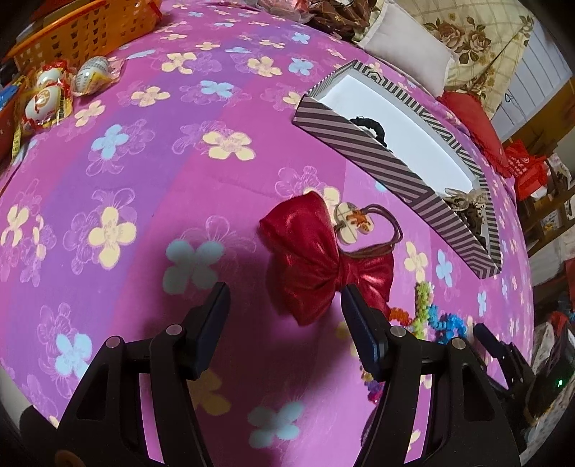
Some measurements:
Looking through the camera, point (194, 156) is about 0.15 meters away.
Point (453, 313) lies at roughly 0.18 meters from the camera.
The photo places point (378, 314) at a depth of 0.09 meters.
Comparing point (295, 132) with point (156, 317), the nearer to the camera is point (156, 317).
The distance from the camera to point (297, 98) comes out to 0.22 meters.
Judging by eye, point (441, 379) is 0.05 meters from the camera.
